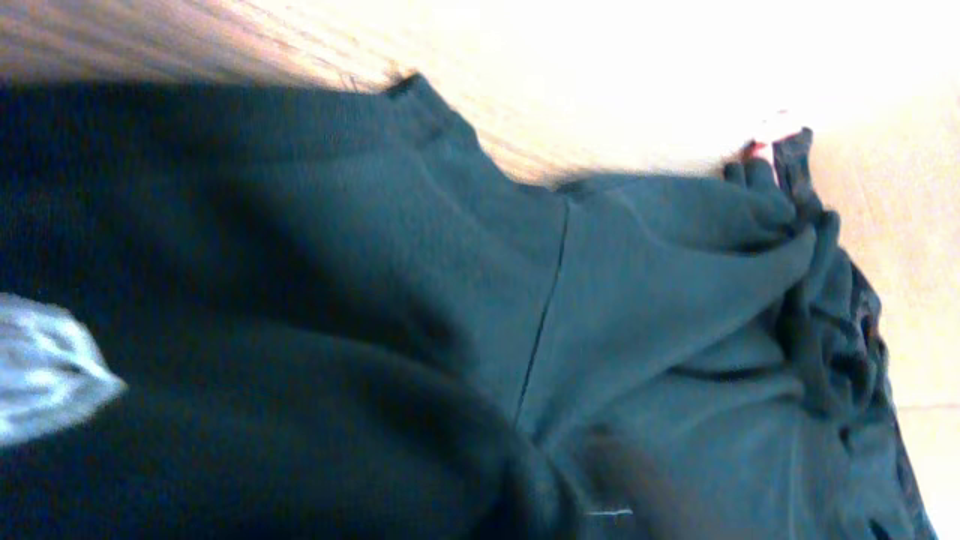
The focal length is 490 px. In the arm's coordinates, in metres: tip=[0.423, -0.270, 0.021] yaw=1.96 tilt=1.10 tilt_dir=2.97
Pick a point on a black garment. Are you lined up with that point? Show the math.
Black garment: pixel (435, 351)
Going straight down, the gripper lands at: (422, 446)
Offset right in the image ~ 0.006 m
Offset up in the image ~ 0.022 m
Image right, in the arm's axes = (cos(yaw), sin(yaw)) = (cos(1.96), sin(1.96)) = (-0.379, 0.925)
Image up, in the arm's axes = (-sin(yaw), cos(yaw)) = (-0.925, -0.379)
Move = offset right * image right + offset up * image up = 0.006 * (-0.379, 0.925) + 0.022 * (-0.925, -0.379) = (-0.023, -0.003) m
Target = tip + move = (0.423, -0.270) + (-0.023, -0.003) = (0.400, -0.273) m
Length of the move = sqrt((-0.023)**2 + (-0.003)**2) = 0.023 m
Lined up (within 0.02 m)? 0.023 >= 0.02, so no
